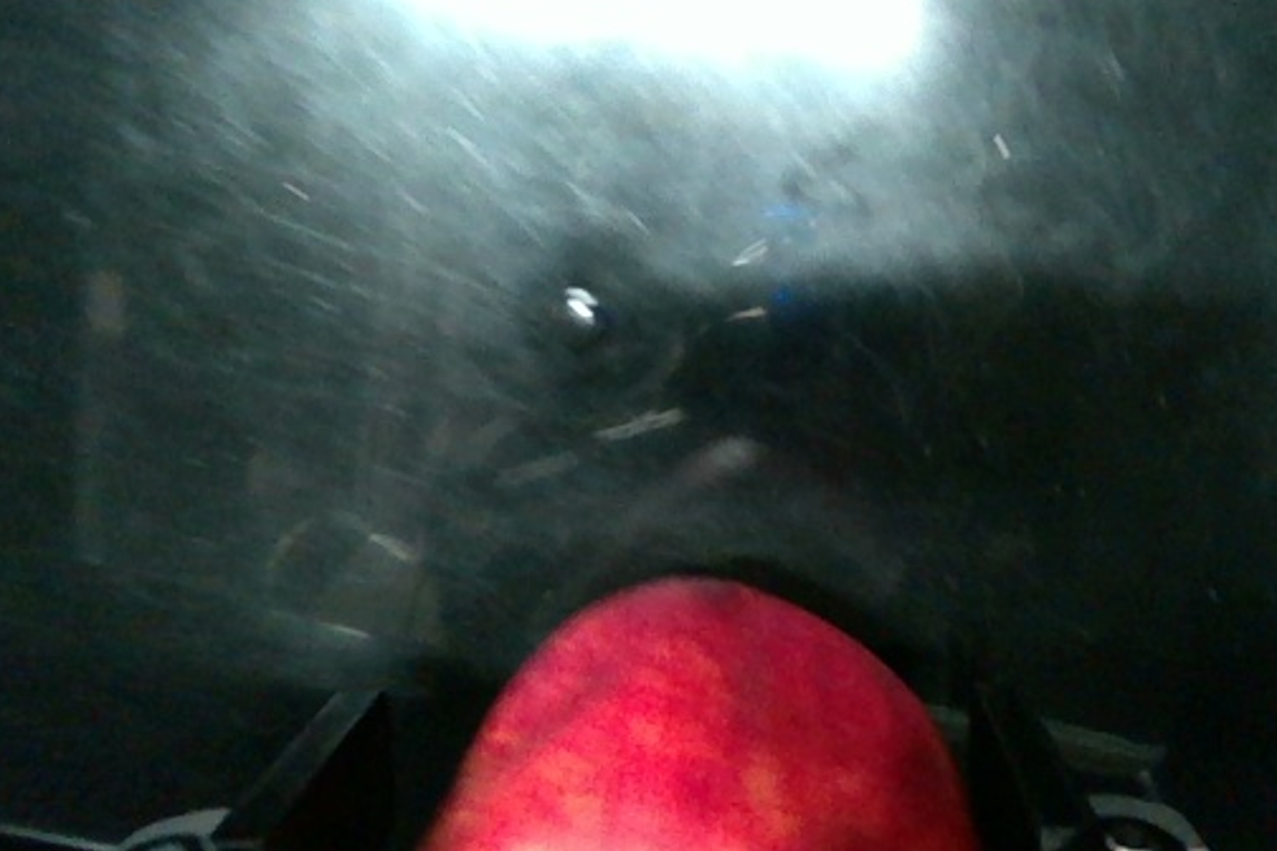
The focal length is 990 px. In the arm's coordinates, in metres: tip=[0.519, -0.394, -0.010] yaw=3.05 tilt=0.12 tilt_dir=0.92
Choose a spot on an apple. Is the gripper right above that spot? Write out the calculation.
Apple: at (703, 763)
Spot straight below the gripper: (686, 708)
Error right in the image ~ 0.010 m
Error up in the image ~ 0.027 m (as if seen from straight overhead; perspective puts the point's pixel below the landing spot)
Image right, in the arm's axes = (cos(yaw), sin(yaw)) = (cos(3.05), sin(3.05)) = (-0.996, 0.091)
Image up, in the arm's axes = (-sin(yaw), cos(yaw)) = (-0.091, -0.996)
Move = error right * image right + error up * image up = 0.010 * (-0.996, 0.091) + 0.027 * (-0.091, -0.996) = (-0.012, -0.026) m
New position = tip + move = (0.519, -0.394) + (-0.012, -0.026) = (0.507, -0.420) m
Length of the move = sqrt((-0.012)**2 + (-0.026)**2) = 0.029 m
Lined up (within 0.02 m)? 0.029 >= 0.02, so no
